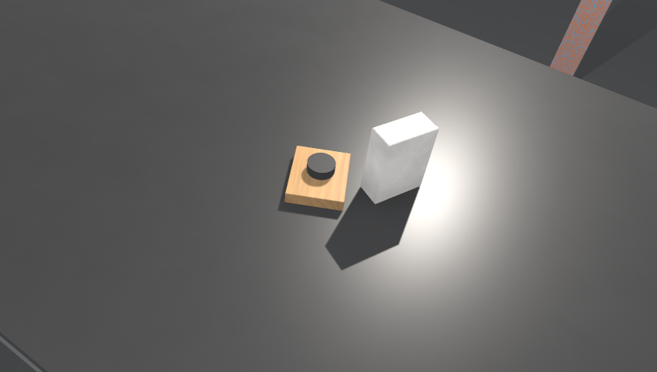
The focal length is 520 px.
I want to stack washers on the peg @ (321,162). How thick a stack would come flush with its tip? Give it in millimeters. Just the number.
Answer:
11
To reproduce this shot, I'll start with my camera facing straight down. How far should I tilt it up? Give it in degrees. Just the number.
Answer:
43
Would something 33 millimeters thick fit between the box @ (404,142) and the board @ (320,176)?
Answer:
no
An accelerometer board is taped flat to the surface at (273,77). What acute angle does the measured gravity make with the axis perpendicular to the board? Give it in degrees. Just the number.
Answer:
0
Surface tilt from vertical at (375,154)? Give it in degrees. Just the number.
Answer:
0
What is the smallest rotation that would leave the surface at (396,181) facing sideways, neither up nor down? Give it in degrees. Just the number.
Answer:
0
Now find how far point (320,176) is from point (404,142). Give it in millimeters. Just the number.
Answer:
102
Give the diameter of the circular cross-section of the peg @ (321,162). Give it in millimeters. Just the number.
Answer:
32
